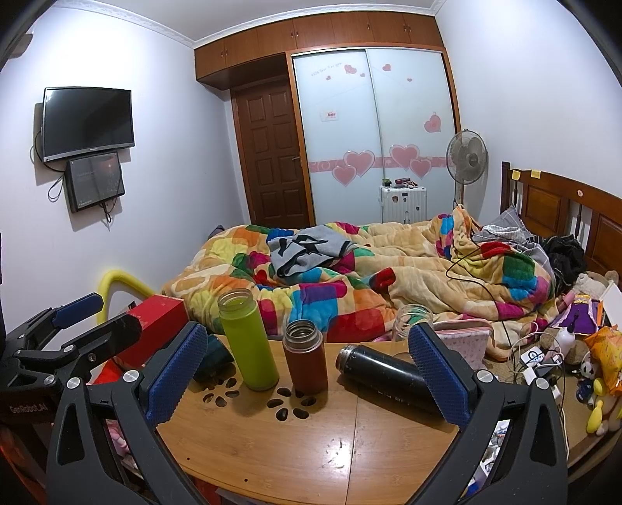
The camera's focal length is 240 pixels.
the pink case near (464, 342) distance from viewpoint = 0.47 meters.
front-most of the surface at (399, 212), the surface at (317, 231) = The surface at (317, 231).
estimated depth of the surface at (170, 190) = 1.70 meters.
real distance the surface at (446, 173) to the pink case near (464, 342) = 2.01 meters.
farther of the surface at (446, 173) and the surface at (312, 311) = The surface at (446, 173).
